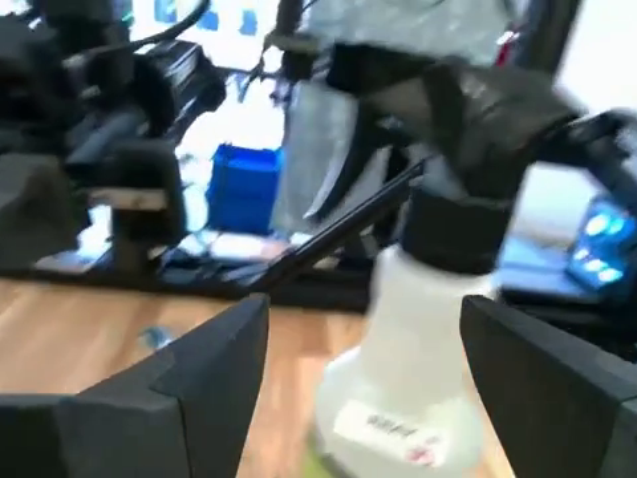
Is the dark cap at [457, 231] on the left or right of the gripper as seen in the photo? right
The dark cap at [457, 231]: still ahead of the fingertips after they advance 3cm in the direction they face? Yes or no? yes
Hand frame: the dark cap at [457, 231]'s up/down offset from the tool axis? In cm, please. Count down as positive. -0.7
